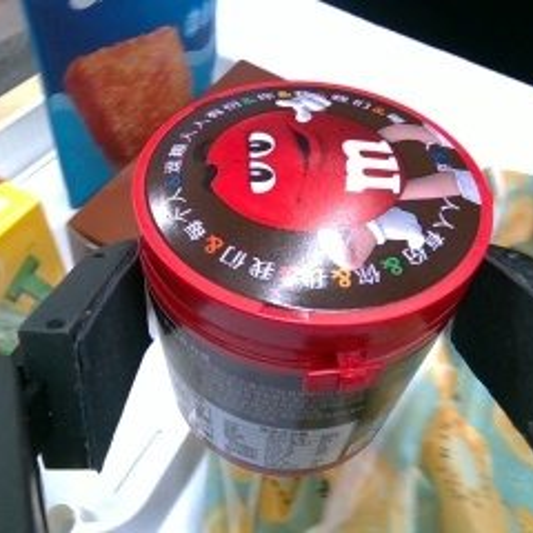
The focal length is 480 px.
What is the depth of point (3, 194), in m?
0.172
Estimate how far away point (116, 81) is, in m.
0.262
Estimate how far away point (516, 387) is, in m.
0.082
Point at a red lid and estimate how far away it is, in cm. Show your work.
Location: (314, 200)
Endpoints: (141, 225), (489, 225)
Span in pixels = 489 - 141 = 348 px
Actual span ~ 5.5 cm
Distance = focal length * actual span / span in pixels = 480 * 5.5 / 348 = 7.6 cm
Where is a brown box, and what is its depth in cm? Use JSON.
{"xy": [101, 223], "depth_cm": 24.2}
